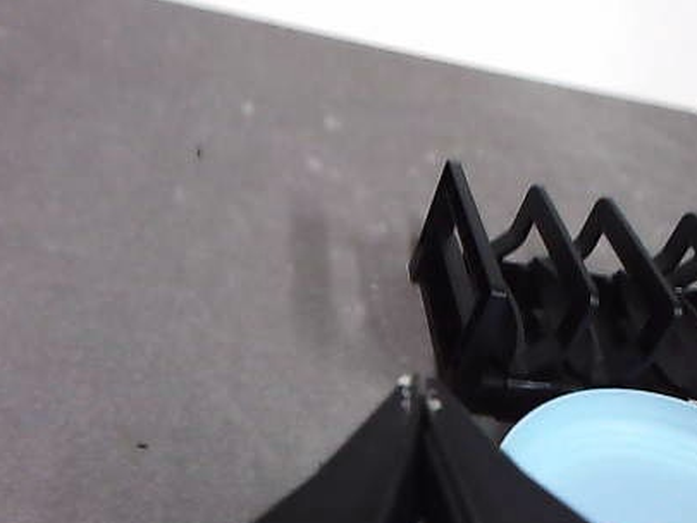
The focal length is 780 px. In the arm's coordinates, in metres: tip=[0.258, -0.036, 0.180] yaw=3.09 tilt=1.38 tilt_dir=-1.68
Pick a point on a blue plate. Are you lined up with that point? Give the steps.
Blue plate: at (682, 479)
Where the gripper would land if it went straight down: below the picture
Gap right in the picture ~ 0.181 m
Gap up in the picture ~ 0.170 m
Picture right, in the arm's axes = (cos(yaw), sin(yaw)) = (cos(3.09), sin(3.09)) = (-0.999, 0.052)
Picture up, in the arm's axes = (-sin(yaw), cos(yaw)) = (-0.052, -0.999)
Move = gap right * picture right + gap up * picture up = 0.181 * (-0.999, 0.052) + 0.170 * (-0.052, -0.999) = (-0.190, -0.160) m
Goal = tip + move = (0.258, -0.036) + (-0.190, -0.160) = (0.068, -0.196) m
Length of the move = sqrt((-0.190)**2 + (-0.160)**2) = 0.248 m
Lined up (within 0.02 m)? 0.248 >= 0.02, so no
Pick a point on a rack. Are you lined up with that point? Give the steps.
Rack: at (489, 324)
Where the gripper would land if it went straight down: below the picture
Gap right in the picture ~ 0.064 m
Gap up in the picture ~ 0.181 m
Picture right, in the arm's axes = (cos(yaw), sin(yaw)) = (cos(3.09), sin(3.09)) = (-0.999, 0.052)
Picture up, in the arm's axes = (-sin(yaw), cos(yaw)) = (-0.052, -0.999)
Move = gap right * picture right + gap up * picture up = 0.064 * (-0.999, 0.052) + 0.181 * (-0.052, -0.999) = (-0.073, -0.177) m
Goal = tip + move = (0.258, -0.036) + (-0.073, -0.177) = (0.185, -0.213) m
Length of the move = sqrt((-0.073)**2 + (-0.177)**2) = 0.191 m
Lined up (within 0.02 m)? 0.191 >= 0.02, so no
